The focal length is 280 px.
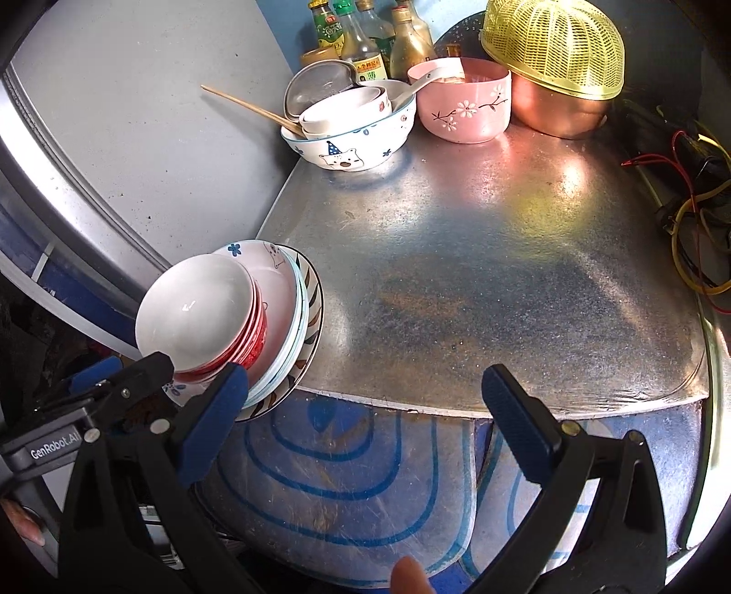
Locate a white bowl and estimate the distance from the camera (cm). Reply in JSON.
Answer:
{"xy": [196, 306], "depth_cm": 21.3}

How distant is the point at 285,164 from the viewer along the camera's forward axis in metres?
0.499

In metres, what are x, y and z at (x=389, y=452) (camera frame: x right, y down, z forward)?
(0.023, 0.131, 0.200)

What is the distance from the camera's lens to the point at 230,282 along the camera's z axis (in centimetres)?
21.6

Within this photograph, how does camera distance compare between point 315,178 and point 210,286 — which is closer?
point 210,286

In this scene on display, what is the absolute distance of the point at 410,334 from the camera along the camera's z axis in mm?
242

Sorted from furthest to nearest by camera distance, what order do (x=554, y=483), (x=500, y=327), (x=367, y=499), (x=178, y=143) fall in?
(x=178, y=143) → (x=500, y=327) → (x=367, y=499) → (x=554, y=483)

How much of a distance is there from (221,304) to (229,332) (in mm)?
29

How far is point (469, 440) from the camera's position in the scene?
0.186m

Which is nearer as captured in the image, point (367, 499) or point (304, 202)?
point (367, 499)

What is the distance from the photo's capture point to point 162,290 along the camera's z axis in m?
0.199

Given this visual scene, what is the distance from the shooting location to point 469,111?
292 millimetres

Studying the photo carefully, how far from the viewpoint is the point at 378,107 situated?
296 millimetres

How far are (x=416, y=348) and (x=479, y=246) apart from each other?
0.123m

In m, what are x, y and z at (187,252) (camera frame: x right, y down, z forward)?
(-0.231, -0.049, 0.321)

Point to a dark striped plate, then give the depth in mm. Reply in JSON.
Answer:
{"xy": [314, 310], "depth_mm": 244}

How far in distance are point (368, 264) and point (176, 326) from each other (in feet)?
0.647

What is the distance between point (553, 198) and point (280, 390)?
0.357m

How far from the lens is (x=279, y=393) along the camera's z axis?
0.692 ft
